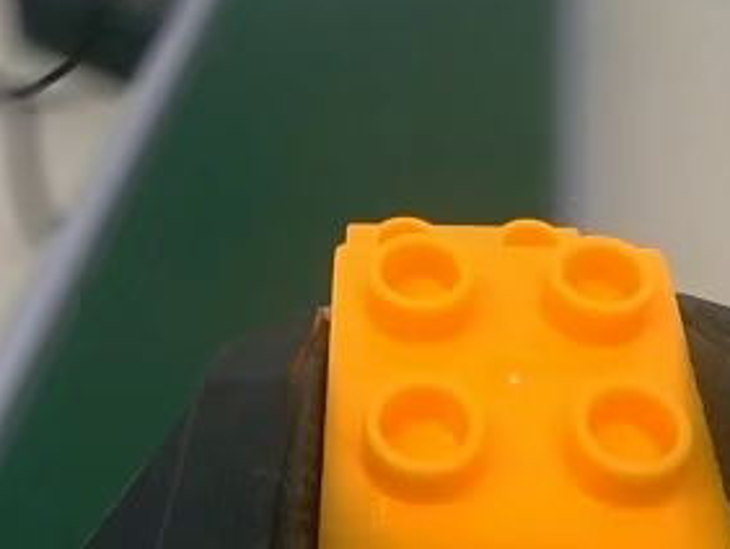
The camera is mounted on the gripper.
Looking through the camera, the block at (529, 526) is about 7.3 centimeters away.
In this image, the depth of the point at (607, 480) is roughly 7.4 centimeters.
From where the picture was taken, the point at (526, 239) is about 9.9 centimeters away.
